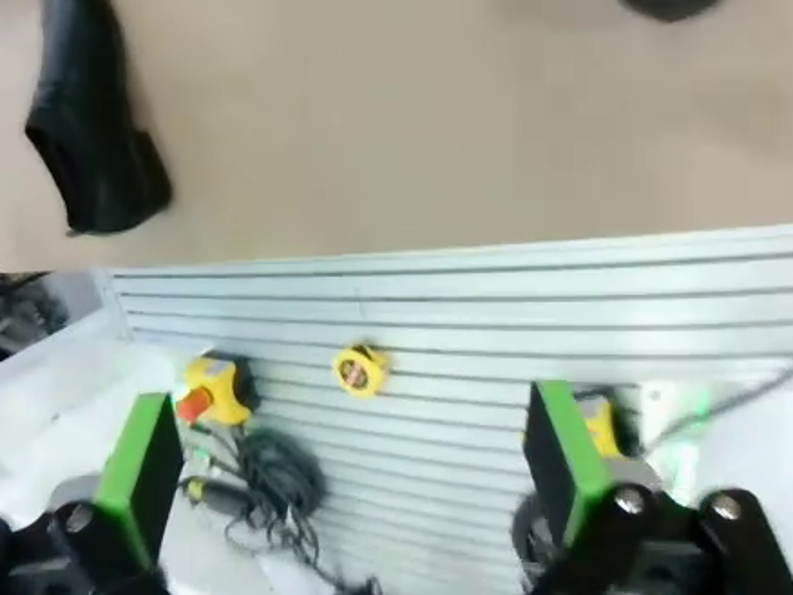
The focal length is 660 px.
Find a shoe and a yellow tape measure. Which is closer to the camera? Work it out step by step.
Shoe: at (107, 169), depth ≈ 54.0 cm
Yellow tape measure: at (361, 364), depth ≈ 71.1 cm
Compare the depths: 54.0 < 71.1
Answer: shoe
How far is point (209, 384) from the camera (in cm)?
83.0
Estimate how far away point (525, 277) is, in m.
0.582
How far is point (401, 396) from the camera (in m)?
0.724
